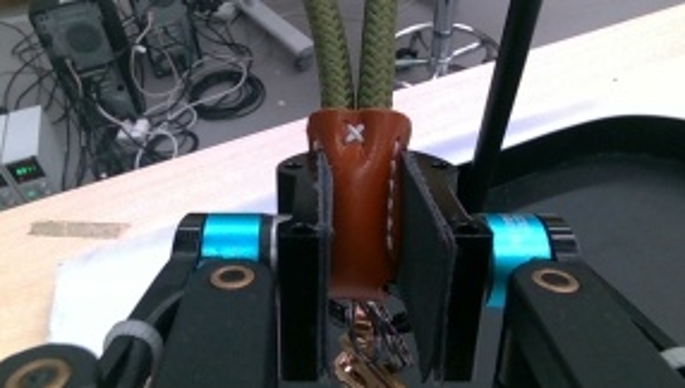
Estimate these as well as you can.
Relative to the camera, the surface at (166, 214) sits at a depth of 33.2 cm.
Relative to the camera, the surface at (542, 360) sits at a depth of 6.4 cm.
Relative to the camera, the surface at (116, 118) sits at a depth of 145.4 cm.
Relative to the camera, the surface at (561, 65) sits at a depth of 43.5 cm.
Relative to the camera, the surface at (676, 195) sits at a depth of 29.9 cm.
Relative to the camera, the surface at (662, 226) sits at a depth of 28.6 cm.
